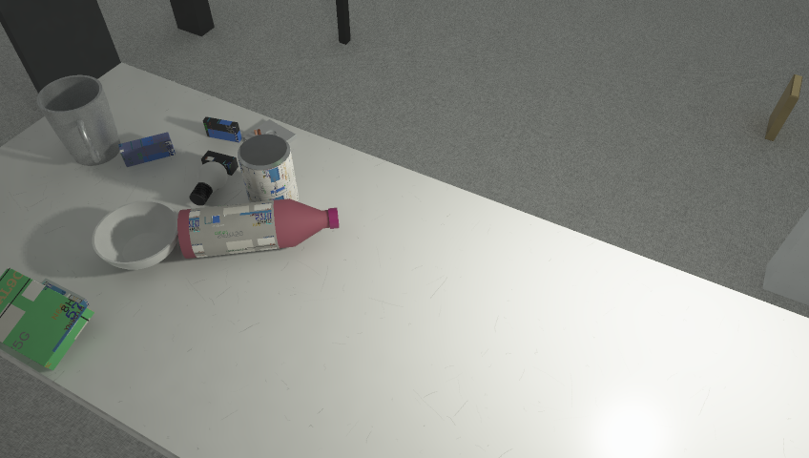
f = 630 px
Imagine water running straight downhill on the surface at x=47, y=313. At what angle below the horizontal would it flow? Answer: 16°
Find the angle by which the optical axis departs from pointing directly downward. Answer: 41°
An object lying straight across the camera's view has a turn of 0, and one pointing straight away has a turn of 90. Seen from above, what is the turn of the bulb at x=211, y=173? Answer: 76°
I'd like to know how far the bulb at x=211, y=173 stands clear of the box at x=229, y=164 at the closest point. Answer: 0.6 centimetres
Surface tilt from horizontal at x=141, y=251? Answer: 0°
